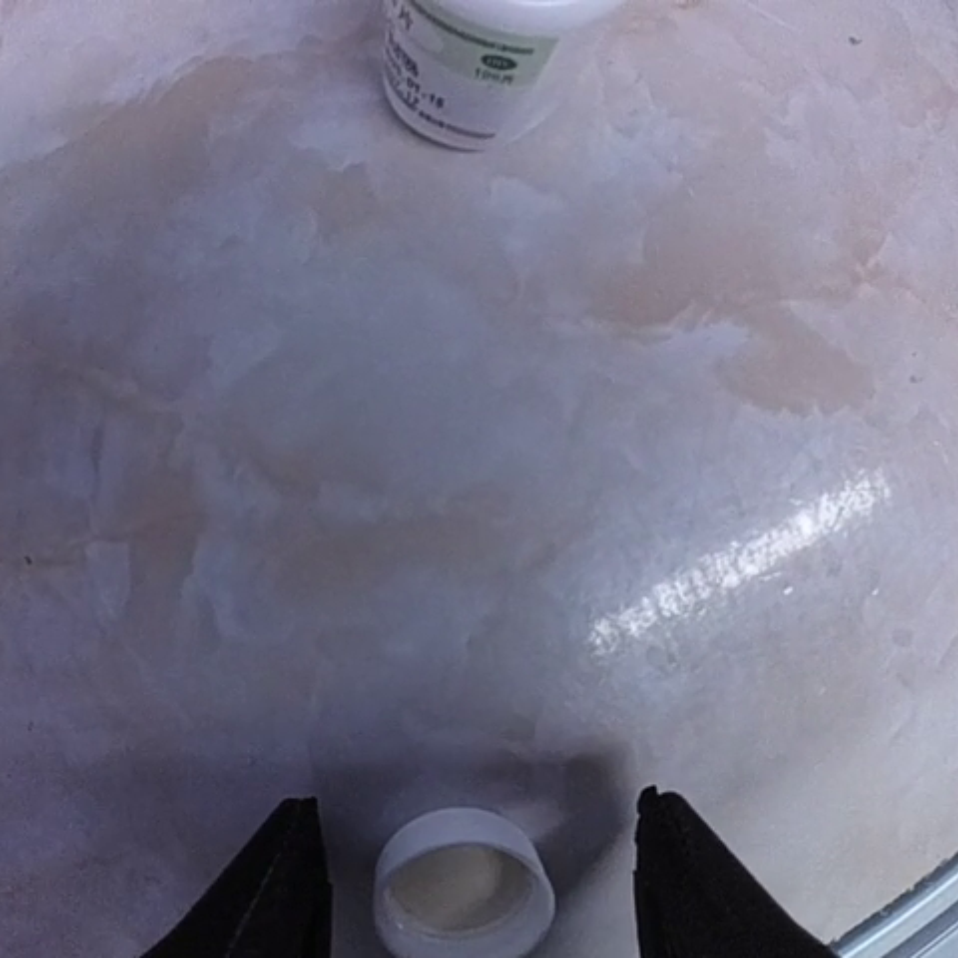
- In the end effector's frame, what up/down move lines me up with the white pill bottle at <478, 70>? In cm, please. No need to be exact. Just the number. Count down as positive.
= -10
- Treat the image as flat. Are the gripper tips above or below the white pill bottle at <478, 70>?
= below
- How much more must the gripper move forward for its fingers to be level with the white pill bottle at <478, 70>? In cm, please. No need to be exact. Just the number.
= 2
